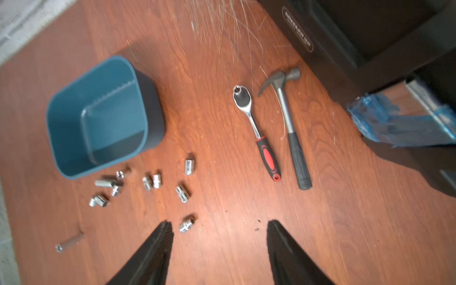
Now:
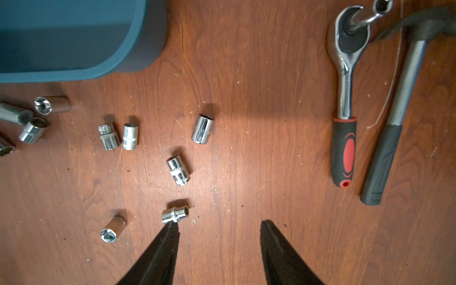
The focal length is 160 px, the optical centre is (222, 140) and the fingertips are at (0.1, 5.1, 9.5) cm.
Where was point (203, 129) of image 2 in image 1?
[188, 166]
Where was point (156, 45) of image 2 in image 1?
[160, 132]
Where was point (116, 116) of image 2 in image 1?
[150, 171]
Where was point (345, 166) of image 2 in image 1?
[269, 166]
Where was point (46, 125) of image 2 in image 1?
[121, 185]
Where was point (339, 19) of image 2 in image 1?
[233, 94]
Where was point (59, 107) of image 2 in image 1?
[126, 174]
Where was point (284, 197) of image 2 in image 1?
[250, 198]
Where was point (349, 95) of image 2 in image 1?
[255, 125]
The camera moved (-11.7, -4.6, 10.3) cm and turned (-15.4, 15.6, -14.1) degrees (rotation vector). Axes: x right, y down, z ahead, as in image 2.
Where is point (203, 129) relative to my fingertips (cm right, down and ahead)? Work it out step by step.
Same point in image 1: (188, 166)
Lens distortion: small
With the camera's turn undone = (188, 166) rotated by (15.4, -15.6, 14.1) degrees = (138, 107)
Disparity in x = 138 - 203 = -65 px
Pixels from centre = 138 - 222 = -84 px
Depth = (focal length * move right - pixels from centre * move ahead) / disparity = (160 * (-11.7) - (-84) * 10.3) / (-65) = (-1872 - (-865.2)) / (-65) = -1006.8 / (-65) = 15.5 cm
Right of the camera = (x - centre x) * depth / focal length = (203 - 222) * 15.5 / 160 = -1.8 cm
Down from the camera = (y - centre y) * depth / focal length = (129 - 140) * 15.5 / 160 = -1.1 cm
Offset = (right, down, depth) - fingertips = (-1.8, -1.1, 15.5) - (0.1, 5.1, 9.5) = (-1.9, -6.2, 6.0) cm
Between the fingers? no
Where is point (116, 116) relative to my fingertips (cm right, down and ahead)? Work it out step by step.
Same point in image 1: (150, 171)
Lens distortion: small
With the camera's turn undone = (150, 171) rotated by (15.4, -15.6, 14.1) degrees = (88, 101)
Disparity in x = 88 - 116 = -28 px
Pixels from centre = 88 - 222 = -134 px
Depth = (focal length * move right - pixels from centre * move ahead) / disparity = (160 * (-11.7) - (-134) * 10.3) / (-28) = (-1872 - (-1380.2)) / (-28) = -491.8 / (-28) = 17.6 cm
Right of the camera = (x - centre x) * depth / focal length = (116 - 222) * 17.6 / 160 = -11.7 cm
Down from the camera = (y - centre y) * depth / focal length = (116 - 140) * 17.6 / 160 = -2.6 cm
Offset = (right, down, depth) - fingertips = (-11.7, -2.6, 17.6) - (0.1, 5.1, 9.5) = (-11.8, -7.7, 8.1) cm
Between the fingers? no
